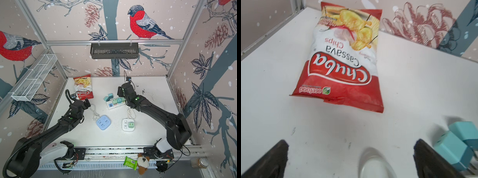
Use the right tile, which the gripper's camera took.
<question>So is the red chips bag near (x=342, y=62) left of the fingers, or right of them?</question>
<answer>left</answer>
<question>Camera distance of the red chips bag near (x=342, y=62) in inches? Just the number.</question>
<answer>11.2</answer>
